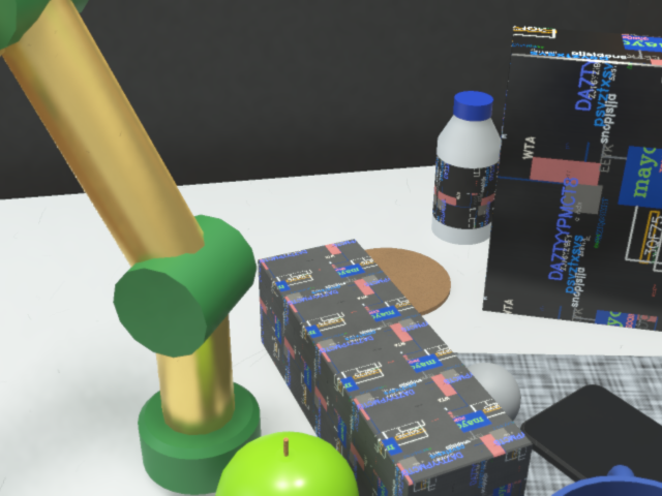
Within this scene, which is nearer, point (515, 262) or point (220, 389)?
point (220, 389)

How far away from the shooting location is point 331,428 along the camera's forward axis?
52.1cm

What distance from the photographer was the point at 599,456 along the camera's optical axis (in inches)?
20.75

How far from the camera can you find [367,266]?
589mm

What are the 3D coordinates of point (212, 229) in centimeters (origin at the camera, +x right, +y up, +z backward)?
(-6.1, 0.9, -47.4)

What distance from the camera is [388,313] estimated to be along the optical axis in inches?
21.43

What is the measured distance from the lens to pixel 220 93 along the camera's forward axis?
0.85m

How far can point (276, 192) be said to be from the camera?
0.82 metres

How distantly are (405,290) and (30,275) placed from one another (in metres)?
0.29

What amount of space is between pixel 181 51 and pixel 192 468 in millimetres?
442

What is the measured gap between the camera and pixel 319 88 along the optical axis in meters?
0.86

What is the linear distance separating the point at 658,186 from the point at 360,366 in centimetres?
24.0

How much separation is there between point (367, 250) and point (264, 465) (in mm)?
312

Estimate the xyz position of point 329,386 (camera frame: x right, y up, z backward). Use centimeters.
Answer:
(-0.1, -7.8, -50.9)

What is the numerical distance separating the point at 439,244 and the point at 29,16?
419 mm

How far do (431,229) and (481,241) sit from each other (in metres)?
0.04

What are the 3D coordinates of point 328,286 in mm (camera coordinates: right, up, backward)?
(-2, -24, -569)

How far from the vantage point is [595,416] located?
0.56 metres

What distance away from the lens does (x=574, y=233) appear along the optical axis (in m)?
0.62
